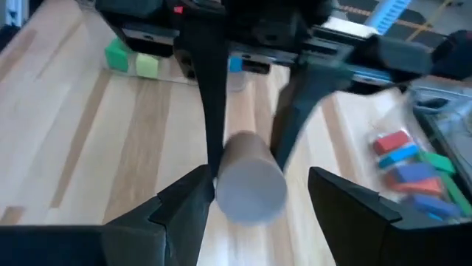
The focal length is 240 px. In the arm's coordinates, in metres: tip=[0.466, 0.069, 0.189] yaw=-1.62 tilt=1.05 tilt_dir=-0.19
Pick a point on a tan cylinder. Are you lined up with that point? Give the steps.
Tan cylinder: pixel (251, 184)
Spot straight below the gripper: (263, 174)
Gap right in the image ≈ -0.004 m
Gap up in the image ≈ -0.003 m
Image right, in the arm's axes = (cos(yaw), sin(yaw)) = (cos(-1.62), sin(-1.62)) = (-0.049, -0.999)
Image up, in the arm's axes = (-sin(yaw), cos(yaw)) = (0.999, -0.049)
Move = gap right * image right + gap up * image up = -0.004 * (-0.049, -0.999) + (-0.003) * (0.999, -0.049) = (-0.003, 0.004) m
Target = tip + move = (0.466, 0.069) + (-0.003, 0.004) = (0.463, 0.073) m
Length of the move = sqrt((-0.003)^2 + 0.004^2) = 0.005 m
Lined up (within 0.02 m)? 0.005 < 0.02, so yes
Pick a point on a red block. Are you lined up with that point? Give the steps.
Red block: pixel (392, 141)
Spot straight below the gripper: (263, 174)
Gap right in the image ≈ 0.299 m
Gap up in the image ≈ 0.191 m
Image right, in the arm's axes = (cos(yaw), sin(yaw)) = (cos(-1.62), sin(-1.62)) = (-0.049, -0.999)
Image up, in the arm's axes = (-sin(yaw), cos(yaw)) = (0.999, -0.049)
Move = gap right * image right + gap up * image up = 0.299 * (-0.049, -0.999) + 0.191 * (0.999, -0.049) = (0.176, -0.308) m
Target = tip + move = (0.466, 0.069) + (0.176, -0.308) = (0.642, -0.239) m
Length of the move = sqrt(0.176^2 + (-0.308)^2) = 0.355 m
Lined up (within 0.02 m)? 0.355 >= 0.02, so no
